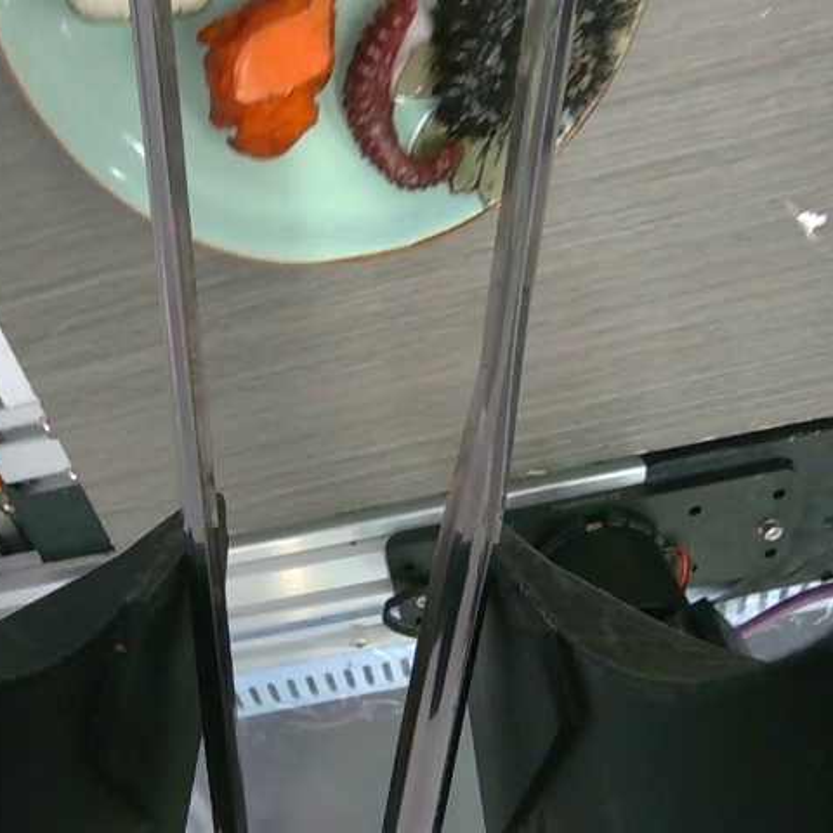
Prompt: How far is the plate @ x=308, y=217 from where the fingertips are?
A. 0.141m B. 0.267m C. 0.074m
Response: A

